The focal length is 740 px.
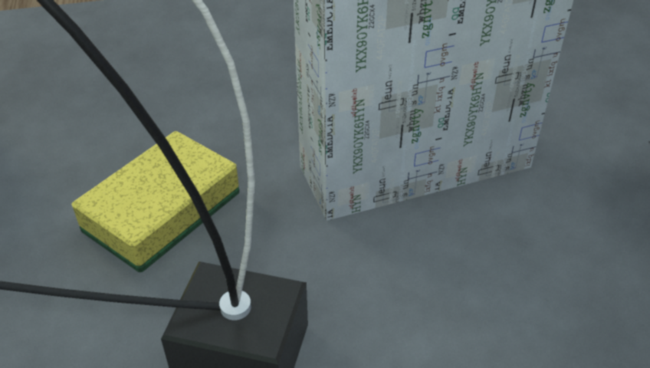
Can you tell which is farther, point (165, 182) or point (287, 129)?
point (287, 129)

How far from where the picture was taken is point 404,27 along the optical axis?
0.436 m

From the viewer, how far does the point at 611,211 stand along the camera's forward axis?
0.533 metres

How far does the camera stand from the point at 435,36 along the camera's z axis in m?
0.449

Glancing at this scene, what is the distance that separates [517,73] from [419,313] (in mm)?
173

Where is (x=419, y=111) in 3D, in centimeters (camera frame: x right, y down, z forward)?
(6.2, -4.8, 48.6)

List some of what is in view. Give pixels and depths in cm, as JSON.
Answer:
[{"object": "sponge", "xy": [154, 202], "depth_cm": 50.2}]

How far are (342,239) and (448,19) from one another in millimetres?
167

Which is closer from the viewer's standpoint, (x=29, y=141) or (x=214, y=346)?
(x=214, y=346)

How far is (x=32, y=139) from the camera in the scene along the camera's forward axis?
1.955 feet

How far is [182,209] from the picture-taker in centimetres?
49.9

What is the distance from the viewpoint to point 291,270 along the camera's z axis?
1.626 ft

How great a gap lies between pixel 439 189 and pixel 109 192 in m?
0.237

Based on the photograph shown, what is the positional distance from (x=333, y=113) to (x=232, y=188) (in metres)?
0.115

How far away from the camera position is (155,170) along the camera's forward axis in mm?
524

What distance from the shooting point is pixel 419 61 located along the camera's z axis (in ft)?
1.501

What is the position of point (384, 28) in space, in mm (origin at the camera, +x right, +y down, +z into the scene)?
(35, -91, 432)

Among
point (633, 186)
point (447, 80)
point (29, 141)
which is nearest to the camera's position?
point (447, 80)
